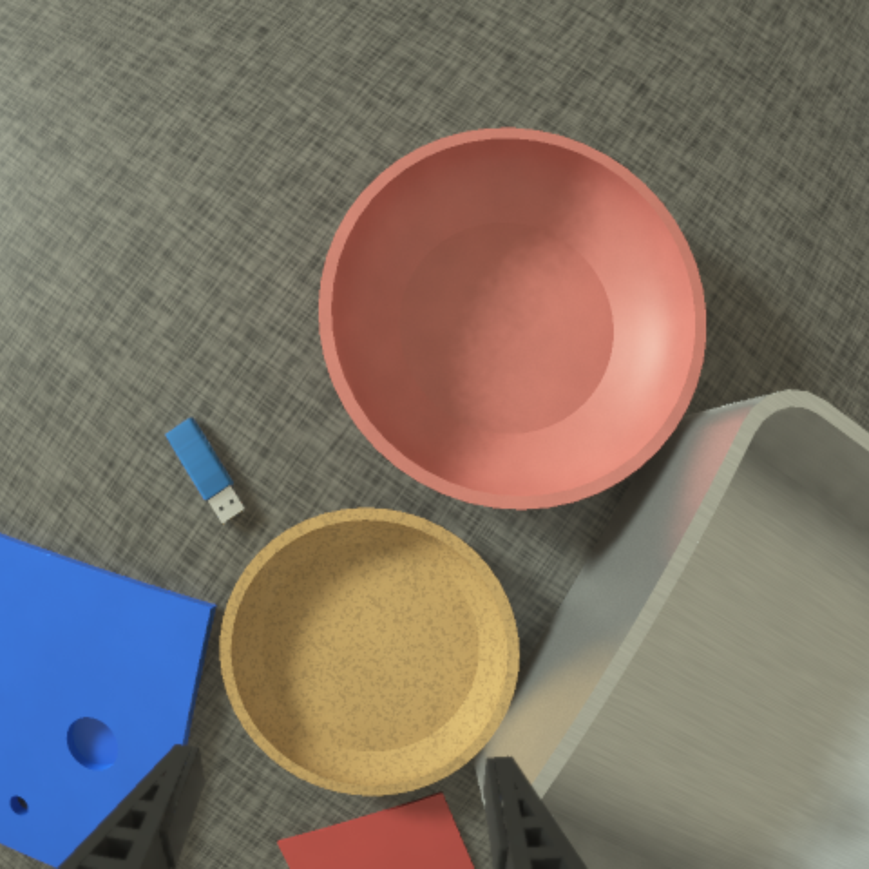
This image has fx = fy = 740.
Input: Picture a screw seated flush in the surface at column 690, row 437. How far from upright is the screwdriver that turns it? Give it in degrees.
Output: 90
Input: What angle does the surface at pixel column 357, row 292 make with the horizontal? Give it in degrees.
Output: 48
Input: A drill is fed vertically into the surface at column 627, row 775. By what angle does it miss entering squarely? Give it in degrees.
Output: 0
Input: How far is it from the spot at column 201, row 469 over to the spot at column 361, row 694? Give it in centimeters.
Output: 11.6
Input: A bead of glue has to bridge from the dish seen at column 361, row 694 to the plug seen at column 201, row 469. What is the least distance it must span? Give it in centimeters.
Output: 2.1
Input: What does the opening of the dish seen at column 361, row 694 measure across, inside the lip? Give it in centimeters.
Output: 11.2
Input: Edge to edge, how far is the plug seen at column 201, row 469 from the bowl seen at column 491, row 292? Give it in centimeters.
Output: 6.4
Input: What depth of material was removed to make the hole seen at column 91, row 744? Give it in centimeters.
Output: 0.7
